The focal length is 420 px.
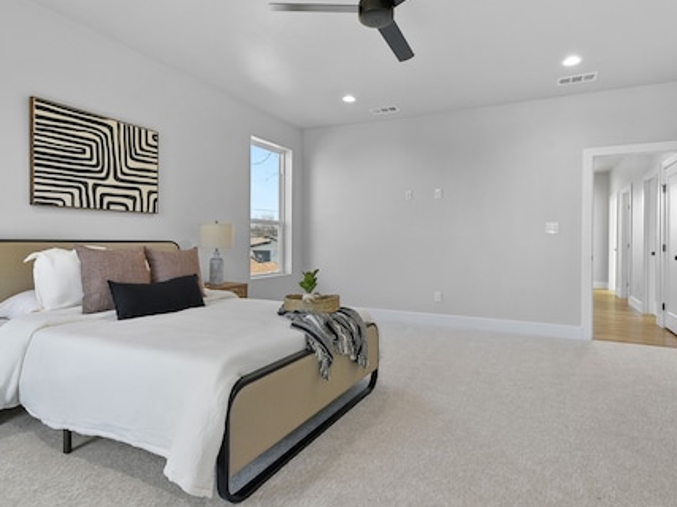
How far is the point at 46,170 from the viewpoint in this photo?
10.1 ft

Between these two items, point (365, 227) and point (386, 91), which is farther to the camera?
point (365, 227)

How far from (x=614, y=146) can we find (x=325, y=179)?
139 inches

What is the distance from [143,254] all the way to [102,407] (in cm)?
153

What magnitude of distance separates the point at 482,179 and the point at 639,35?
6.92 ft

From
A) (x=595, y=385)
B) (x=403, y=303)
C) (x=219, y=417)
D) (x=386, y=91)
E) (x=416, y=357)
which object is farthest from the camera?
(x=403, y=303)

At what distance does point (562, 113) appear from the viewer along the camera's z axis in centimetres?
457

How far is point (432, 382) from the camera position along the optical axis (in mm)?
3172

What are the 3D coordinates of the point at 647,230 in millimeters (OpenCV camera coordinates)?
(4590, -344, 6068)

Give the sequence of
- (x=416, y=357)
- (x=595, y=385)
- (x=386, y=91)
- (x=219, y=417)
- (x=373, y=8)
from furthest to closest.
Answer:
(x=386, y=91) → (x=416, y=357) → (x=595, y=385) → (x=373, y=8) → (x=219, y=417)

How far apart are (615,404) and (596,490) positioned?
1.17 m

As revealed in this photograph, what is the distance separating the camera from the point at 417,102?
4.90 meters

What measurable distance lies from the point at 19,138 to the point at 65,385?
187cm

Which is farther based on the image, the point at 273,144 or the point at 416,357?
the point at 273,144

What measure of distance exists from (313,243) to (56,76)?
12.0ft

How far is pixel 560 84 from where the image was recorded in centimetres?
421

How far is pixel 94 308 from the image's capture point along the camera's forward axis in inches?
109

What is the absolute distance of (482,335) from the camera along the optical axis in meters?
4.72

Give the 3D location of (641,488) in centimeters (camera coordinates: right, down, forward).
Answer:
(131, 101, 179)

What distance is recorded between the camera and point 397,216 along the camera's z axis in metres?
5.58

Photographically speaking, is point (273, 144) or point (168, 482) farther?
point (273, 144)

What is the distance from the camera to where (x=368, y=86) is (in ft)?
14.5

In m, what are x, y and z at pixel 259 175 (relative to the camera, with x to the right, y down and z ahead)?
(-1.02, -1.03, 5.55)
